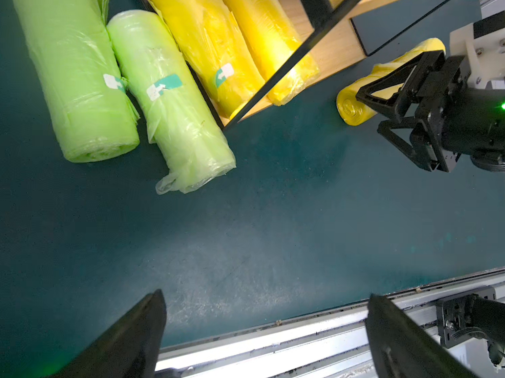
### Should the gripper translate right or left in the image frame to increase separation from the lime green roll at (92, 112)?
right

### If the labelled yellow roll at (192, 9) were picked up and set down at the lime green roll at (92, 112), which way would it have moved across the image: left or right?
left

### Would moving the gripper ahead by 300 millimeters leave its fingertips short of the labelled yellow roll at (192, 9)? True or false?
False.

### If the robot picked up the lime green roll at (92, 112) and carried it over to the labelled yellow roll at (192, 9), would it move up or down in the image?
up

